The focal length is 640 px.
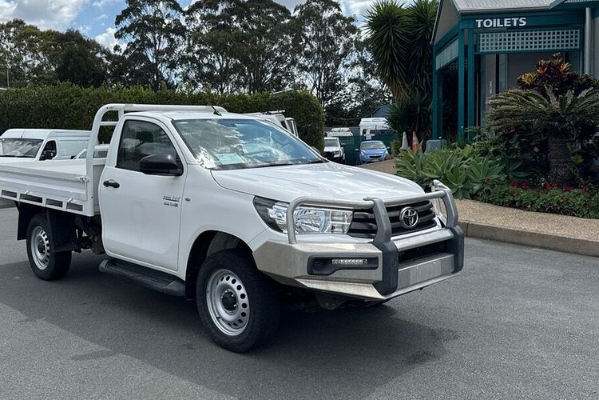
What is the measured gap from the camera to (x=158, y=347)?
511 centimetres

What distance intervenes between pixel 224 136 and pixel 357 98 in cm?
5555

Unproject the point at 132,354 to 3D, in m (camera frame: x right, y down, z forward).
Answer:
(-1.31, 1.21, 4.95)

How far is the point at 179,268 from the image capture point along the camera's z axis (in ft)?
17.5

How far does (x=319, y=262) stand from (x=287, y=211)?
0.42 meters

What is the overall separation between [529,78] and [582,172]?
205cm

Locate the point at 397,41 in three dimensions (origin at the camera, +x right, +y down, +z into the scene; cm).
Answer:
(343, -559, 2267)

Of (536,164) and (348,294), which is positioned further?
(536,164)

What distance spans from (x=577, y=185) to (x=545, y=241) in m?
3.16

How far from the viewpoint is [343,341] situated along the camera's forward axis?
535cm

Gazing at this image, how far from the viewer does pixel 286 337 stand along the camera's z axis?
5.40 meters

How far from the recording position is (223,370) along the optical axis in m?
4.67

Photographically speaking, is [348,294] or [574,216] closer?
[348,294]

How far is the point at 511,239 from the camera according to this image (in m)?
9.63

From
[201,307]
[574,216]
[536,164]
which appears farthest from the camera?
[536,164]

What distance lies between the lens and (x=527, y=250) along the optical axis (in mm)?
9173

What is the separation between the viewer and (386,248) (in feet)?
14.7

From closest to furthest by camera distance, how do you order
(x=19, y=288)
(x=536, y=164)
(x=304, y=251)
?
(x=304, y=251)
(x=19, y=288)
(x=536, y=164)

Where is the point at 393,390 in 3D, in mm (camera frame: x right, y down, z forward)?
(625, 1276, 4421)

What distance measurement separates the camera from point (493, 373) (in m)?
4.75

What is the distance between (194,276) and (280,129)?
77.4 inches

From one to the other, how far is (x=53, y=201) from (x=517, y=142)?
9168 millimetres

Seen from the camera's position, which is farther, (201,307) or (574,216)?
(574,216)
